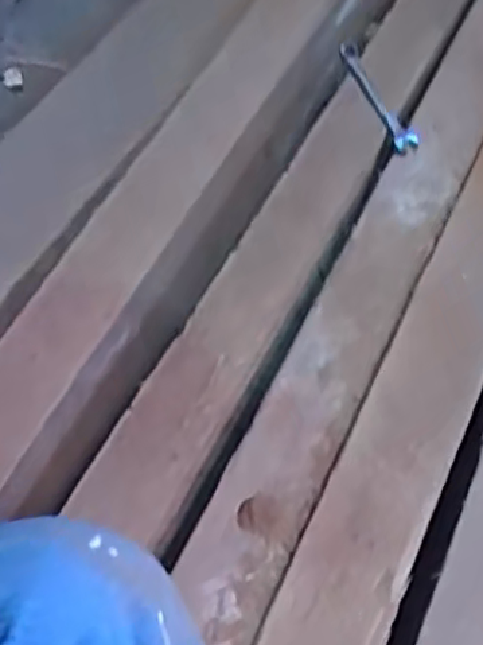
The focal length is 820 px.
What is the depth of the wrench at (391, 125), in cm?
73.0
